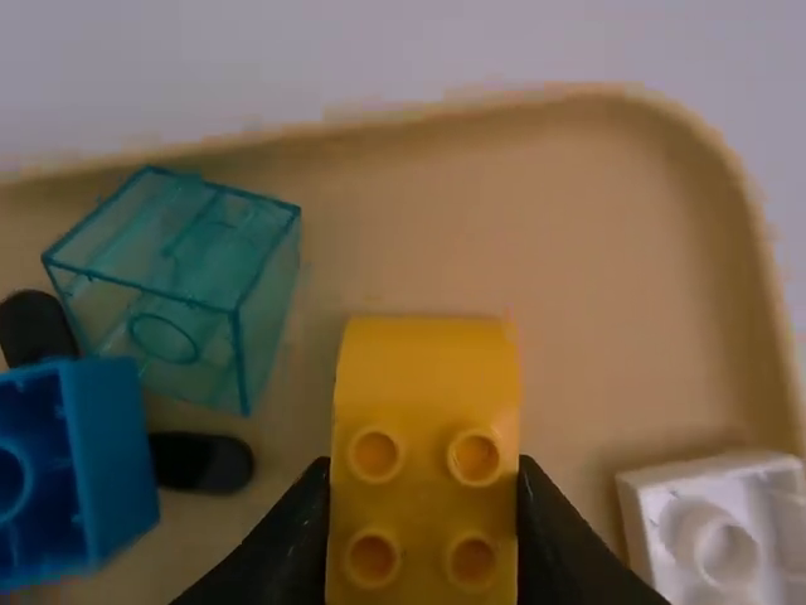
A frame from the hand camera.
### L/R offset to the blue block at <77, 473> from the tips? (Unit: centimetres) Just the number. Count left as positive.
5.3

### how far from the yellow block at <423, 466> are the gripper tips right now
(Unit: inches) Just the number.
0.6

